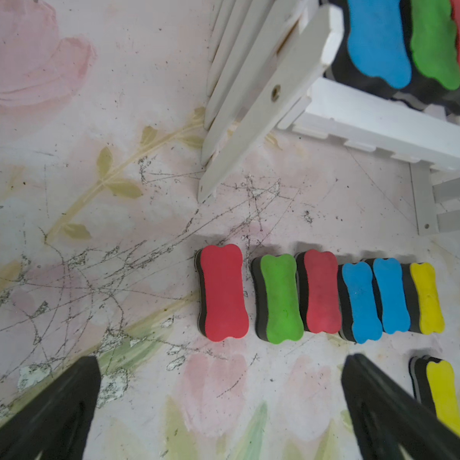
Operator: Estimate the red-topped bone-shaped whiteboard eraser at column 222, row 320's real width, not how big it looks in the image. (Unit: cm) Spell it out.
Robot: Four centimetres
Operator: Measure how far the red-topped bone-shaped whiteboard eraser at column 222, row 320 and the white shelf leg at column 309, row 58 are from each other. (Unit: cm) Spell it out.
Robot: Seventeen centimetres
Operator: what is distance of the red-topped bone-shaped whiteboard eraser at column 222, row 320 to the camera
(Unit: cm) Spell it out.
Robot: Twenty-one centimetres
